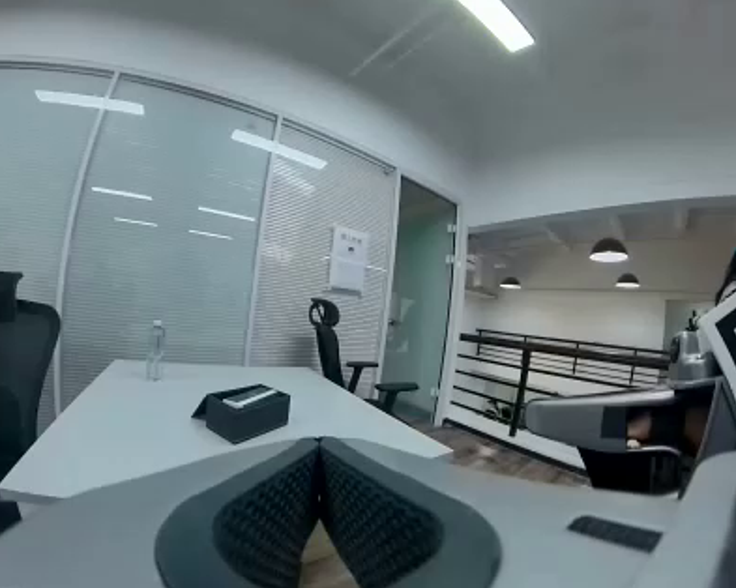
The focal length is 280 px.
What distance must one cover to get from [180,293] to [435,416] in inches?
102.47

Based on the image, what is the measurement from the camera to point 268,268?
5.575ft

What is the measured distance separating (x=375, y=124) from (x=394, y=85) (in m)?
0.595

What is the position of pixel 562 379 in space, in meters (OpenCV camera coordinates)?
(2.184, 0.908, 2.859)

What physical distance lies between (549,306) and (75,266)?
6.663 m

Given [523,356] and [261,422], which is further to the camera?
[523,356]

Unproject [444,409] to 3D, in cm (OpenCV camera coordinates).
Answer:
(81.7, 117.5, 280.8)

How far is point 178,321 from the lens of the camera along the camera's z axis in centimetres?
135.1

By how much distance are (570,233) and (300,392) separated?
601.1cm

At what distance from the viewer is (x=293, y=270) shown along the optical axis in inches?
71.00

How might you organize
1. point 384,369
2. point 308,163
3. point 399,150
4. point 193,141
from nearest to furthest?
1. point 193,141
2. point 308,163
3. point 399,150
4. point 384,369

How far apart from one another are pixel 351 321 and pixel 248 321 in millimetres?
779

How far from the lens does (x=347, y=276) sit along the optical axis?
207.2 cm

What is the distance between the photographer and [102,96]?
1.007 metres

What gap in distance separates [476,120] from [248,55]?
266.0 cm

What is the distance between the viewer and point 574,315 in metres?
4.912

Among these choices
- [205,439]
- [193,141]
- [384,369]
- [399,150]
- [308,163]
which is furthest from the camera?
[384,369]

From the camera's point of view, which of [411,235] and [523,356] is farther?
[411,235]

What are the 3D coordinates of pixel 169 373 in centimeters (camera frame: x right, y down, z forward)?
(-81.9, 33.7, 96.8)

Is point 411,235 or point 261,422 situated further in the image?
point 411,235

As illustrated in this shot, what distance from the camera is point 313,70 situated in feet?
6.275

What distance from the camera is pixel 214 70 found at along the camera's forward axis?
1445 mm

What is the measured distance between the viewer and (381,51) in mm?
1826
